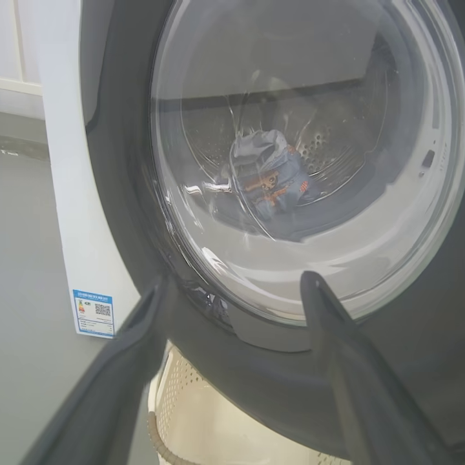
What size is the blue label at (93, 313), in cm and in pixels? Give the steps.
Physical span ≈ 7.6 cm
Edge pixels: (73, 315), (113, 312)
Span in pixels = √((113 − 73)² + (315 − 312)²) = 40 px
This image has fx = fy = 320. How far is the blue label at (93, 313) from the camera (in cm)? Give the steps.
Distance from the camera = focal length × physical span / span in pixels = 320 × 7.6 / 40 = 60.8 cm
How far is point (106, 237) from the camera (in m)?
0.472
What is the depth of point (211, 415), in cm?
55.5
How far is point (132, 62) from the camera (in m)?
0.325
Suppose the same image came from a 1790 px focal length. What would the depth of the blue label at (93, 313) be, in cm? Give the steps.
Distance from the camera = focal length × physical span / span in pixels = 1790 × 7.6 / 40 = 340.1 cm
